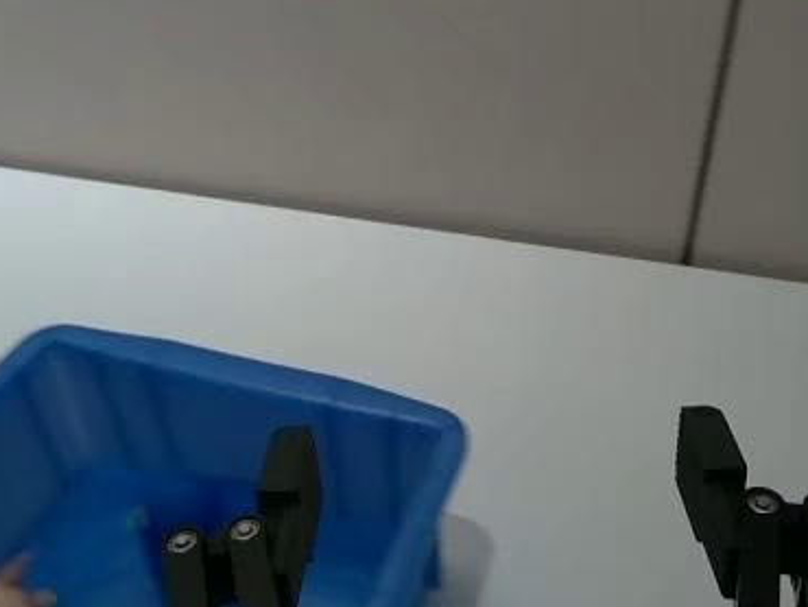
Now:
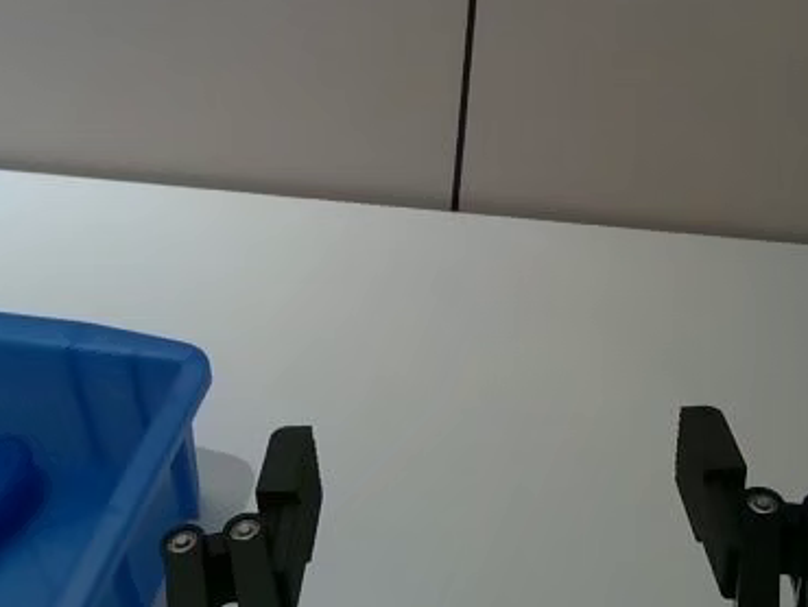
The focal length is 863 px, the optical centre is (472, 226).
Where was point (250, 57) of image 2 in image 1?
[487, 102]
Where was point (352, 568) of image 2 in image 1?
out of view
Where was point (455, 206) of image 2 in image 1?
[686, 258]
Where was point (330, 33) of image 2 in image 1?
[573, 80]
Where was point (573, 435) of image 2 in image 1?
out of view
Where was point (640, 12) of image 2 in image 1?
out of view
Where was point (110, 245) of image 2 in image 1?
[342, 286]
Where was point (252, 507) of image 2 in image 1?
[493, 581]
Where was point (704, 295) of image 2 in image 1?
out of view
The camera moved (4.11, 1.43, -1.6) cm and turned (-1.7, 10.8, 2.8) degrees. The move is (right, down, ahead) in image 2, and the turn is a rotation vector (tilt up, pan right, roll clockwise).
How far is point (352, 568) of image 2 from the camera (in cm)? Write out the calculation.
Match in image 1: out of view, so can't triangulate
Estimated depth ≈ 32.8 cm
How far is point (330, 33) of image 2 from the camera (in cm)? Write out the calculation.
Match in image 1: (573, 80)
Lens distortion: small
With the camera's turn undone = (573, 80) rotated by (1.7, -10.8, -2.8) degrees = (402, 53)
Disparity in x = 402 − 330 = 72 px
Pixels from centre = 402 − 472 = -70 px
Depth = (focal length × move right − pixels from centre × move ahead) ÷ disparity = (863 × 4.11 − (-70) × (-1.6)) ÷ 72 = (3546.93 − 112) ÷ 72 = 3434.93 ÷ 72 = 47.7 cm
